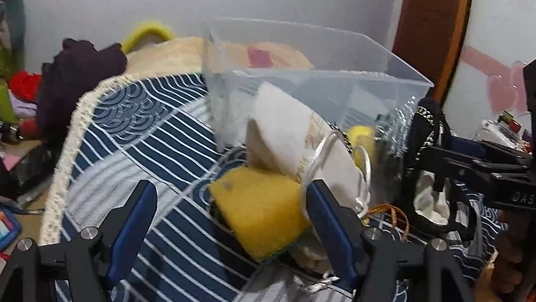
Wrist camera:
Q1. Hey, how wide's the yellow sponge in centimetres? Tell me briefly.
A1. That'd be about 4.1 cm.

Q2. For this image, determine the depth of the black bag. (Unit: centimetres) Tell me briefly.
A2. The camera is 15.1 cm from the black bag.

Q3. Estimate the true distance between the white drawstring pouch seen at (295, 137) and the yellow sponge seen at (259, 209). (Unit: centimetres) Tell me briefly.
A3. My estimate is 4.4 cm.

